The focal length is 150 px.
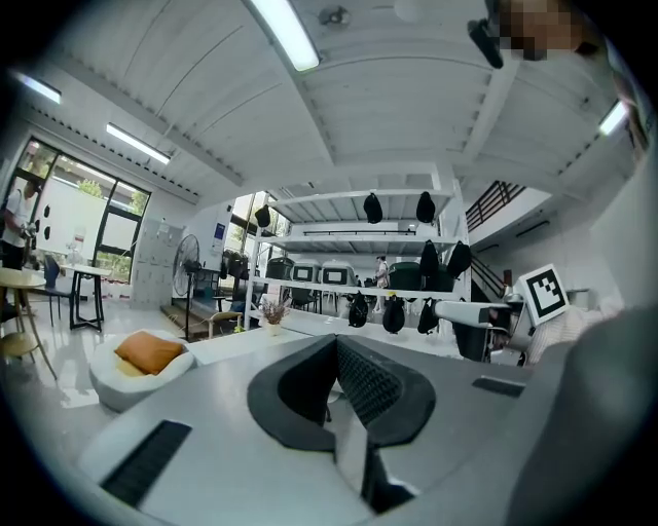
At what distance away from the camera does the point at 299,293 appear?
2710 mm

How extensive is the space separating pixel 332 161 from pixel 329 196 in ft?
3.184

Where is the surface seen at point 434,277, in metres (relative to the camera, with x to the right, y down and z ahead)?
(0.853, 0.143, 1.163)

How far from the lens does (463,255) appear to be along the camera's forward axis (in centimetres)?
90.0

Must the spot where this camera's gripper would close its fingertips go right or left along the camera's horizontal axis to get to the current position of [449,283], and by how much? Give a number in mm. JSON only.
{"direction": "right", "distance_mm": 983}

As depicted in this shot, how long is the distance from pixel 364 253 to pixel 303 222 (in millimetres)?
951

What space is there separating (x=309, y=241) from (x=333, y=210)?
0.539 m

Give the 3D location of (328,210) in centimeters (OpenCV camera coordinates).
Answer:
(-4.6, -57.8, 170.9)

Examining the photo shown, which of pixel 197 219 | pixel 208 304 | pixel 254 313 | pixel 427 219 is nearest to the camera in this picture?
pixel 427 219

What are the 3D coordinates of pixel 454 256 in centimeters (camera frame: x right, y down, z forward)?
(86.7, -3.3, 93.5)

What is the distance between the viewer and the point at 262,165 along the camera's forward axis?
7.577 ft

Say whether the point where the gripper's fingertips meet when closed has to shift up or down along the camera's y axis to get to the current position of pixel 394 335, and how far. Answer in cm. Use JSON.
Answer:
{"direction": "down", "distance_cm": 57.3}

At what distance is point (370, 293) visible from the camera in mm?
1118

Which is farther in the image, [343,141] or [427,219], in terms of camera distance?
[343,141]

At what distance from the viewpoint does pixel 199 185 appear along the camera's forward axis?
2721 millimetres

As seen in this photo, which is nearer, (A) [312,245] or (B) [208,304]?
(A) [312,245]

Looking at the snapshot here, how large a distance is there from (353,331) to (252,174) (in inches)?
121.12

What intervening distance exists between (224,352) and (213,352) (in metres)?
0.053

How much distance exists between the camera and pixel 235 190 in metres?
2.774

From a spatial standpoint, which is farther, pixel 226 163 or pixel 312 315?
pixel 226 163

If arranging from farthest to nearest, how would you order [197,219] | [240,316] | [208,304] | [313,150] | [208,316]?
[197,219] > [208,304] > [208,316] > [313,150] > [240,316]

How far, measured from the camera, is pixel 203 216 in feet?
11.332

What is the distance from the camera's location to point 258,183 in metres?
2.525

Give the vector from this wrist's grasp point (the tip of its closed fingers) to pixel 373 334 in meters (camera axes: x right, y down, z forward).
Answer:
(0.331, 0.555, 1.078)

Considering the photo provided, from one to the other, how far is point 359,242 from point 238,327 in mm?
1319

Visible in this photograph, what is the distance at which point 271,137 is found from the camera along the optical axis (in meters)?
1.715

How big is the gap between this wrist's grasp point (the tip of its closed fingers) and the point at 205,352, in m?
0.808
